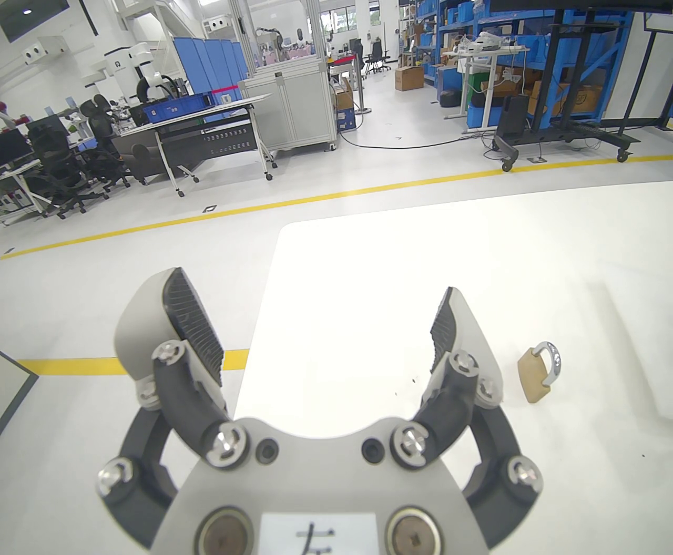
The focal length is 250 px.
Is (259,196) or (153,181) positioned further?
(153,181)

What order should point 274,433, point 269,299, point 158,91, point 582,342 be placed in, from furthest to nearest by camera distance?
point 158,91
point 269,299
point 582,342
point 274,433

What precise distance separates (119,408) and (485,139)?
363.0 centimetres

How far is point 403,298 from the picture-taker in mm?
358

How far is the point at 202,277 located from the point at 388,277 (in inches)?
61.99

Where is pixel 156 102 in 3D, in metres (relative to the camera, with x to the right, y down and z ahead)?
(-1.984, -2.047, 2.777)

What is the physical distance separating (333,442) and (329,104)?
355.0 centimetres

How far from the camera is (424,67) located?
16.549ft

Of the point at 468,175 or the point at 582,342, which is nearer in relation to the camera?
the point at 582,342

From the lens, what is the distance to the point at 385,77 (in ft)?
19.06

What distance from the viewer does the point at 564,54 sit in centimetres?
186.4

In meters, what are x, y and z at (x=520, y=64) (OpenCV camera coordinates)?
(1.985, -2.185, 2.351)

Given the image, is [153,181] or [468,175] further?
[153,181]

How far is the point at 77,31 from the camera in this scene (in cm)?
323.1

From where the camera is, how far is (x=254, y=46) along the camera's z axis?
273.8 centimetres

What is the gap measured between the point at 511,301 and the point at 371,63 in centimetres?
764.1

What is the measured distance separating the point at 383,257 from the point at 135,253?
2.36m

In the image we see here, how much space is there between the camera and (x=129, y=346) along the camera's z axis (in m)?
0.08

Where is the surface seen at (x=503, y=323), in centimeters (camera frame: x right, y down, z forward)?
(22.0, 5.7, 30.6)

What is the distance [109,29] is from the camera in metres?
2.95

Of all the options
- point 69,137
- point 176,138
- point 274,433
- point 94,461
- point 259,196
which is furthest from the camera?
point 69,137

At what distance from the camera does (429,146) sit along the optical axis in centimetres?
270.0

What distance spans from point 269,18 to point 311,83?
187.7 centimetres
